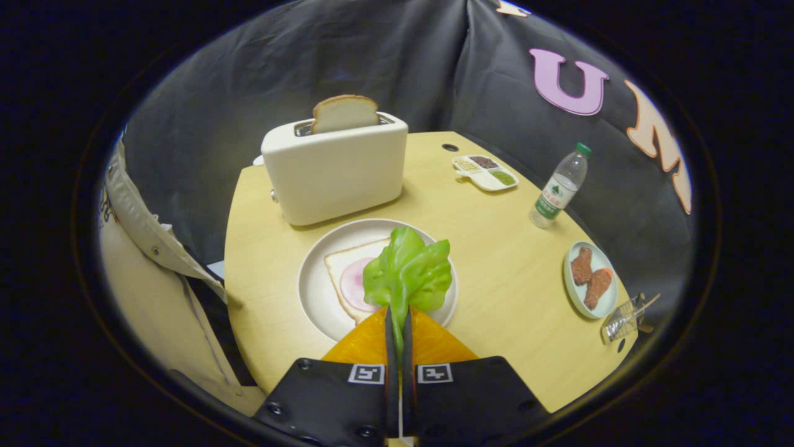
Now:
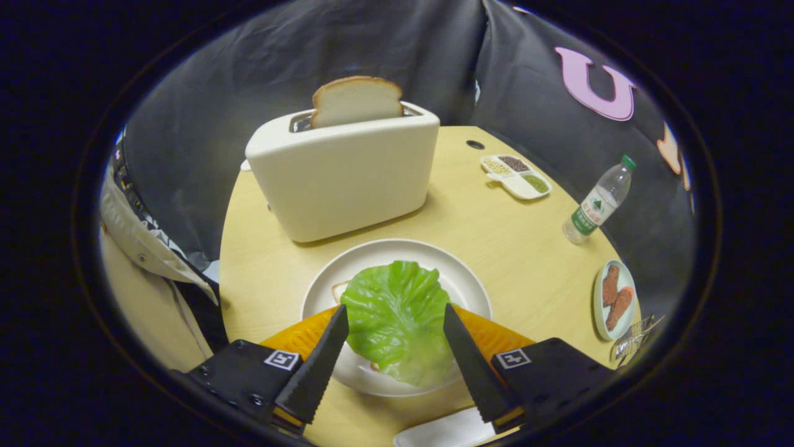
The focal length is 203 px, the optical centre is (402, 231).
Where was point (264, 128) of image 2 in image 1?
[272, 132]
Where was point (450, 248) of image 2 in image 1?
[422, 229]
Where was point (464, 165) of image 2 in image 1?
[438, 164]
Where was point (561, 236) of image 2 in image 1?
[527, 221]
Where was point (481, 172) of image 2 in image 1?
[452, 170]
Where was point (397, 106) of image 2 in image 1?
[375, 116]
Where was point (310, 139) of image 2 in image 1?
[311, 141]
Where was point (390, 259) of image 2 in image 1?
[374, 234]
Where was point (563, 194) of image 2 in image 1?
[531, 186]
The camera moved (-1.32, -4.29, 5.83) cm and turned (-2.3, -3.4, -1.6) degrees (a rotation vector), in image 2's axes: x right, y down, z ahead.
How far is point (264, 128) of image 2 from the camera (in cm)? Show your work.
Match in image 1: (272, 132)
Lens distortion: too large to triangulate
Depth by eye ≈ 16.4 cm
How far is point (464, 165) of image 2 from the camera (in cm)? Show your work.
Match in image 1: (438, 164)
Lens distortion: too large to triangulate
Depth by eye ≈ 41.8 cm
